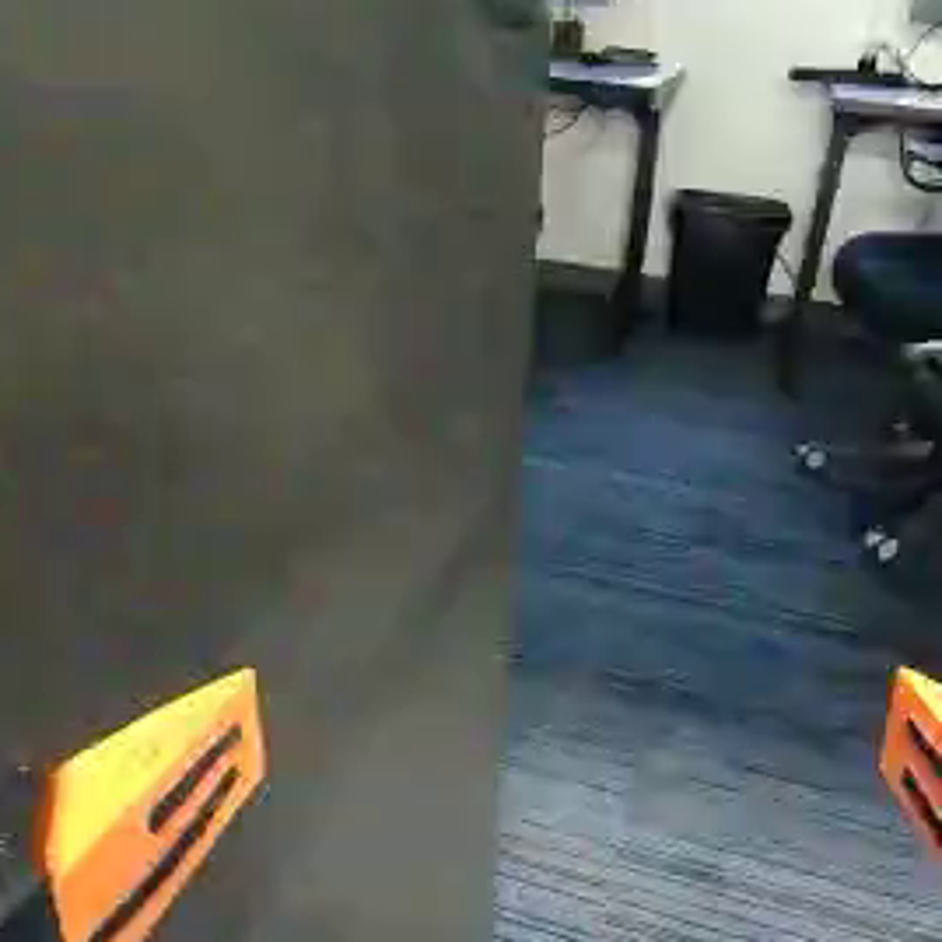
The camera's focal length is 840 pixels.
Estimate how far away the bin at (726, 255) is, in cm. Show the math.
True span ~ 41.6 cm
Opposite edges: (717, 333), (733, 197)
Apparent span = sqrt((733 - 717)**2 + (333 - 197)**2) = 137 px
Distance from the camera = focal length * true span / apparent span = 840 * 41.6 / 137 = 255.1 cm
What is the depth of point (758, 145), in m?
2.609
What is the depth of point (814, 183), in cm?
262.7
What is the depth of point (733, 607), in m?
1.554
